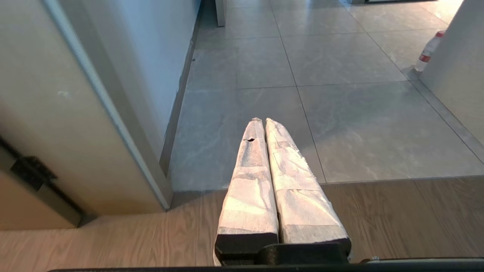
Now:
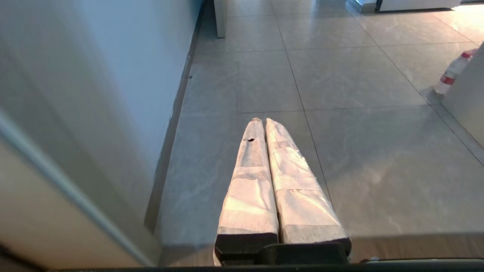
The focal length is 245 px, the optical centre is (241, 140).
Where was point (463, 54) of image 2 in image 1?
[437, 34]
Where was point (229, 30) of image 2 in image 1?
[228, 20]
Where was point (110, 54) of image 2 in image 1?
[132, 23]
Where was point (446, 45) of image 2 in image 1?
[428, 31]
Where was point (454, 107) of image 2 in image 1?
[430, 81]
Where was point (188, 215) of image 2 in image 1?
[194, 168]
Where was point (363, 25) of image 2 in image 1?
[353, 14]
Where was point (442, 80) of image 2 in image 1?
[420, 58]
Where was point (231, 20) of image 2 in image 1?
[230, 11]
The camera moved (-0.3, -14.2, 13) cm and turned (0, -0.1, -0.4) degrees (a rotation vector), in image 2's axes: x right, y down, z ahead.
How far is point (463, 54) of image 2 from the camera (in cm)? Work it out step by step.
Same point in image 1: (437, 34)
Lens distortion: small
With the camera's turn undone = (437, 34) rotated by (0, 0.1, 0.4) degrees = (438, 35)
Parallax in x = 438 - 463 = -25 px
Pixels from centre = 438 - 241 = 197 px
Depth = (focal length * move right - pixels from centre * move ahead) / parallax = (245 * (-0.3) - 197 * 13) / (-25) = (-73.5 - 2561) / (-25) = -2634.5 / (-25) = 105.4 cm
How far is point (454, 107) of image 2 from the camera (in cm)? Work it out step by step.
Same point in image 1: (430, 81)
Lens distortion: small
With the camera's turn undone = (430, 81) rotated by (0, 0.1, 0.4) degrees = (431, 82)
Parallax in y = 82 - 107 = -25 px
Pixels from centre = 82 - 140 = -58 px
Depth = (focal length * move down - pixels from centre * move ahead) / parallax = (245 * (-14.2) - (-58) * 13) / (-25) = (-3479 - (-754)) / (-25) = -2725 / (-25) = 109.0 cm
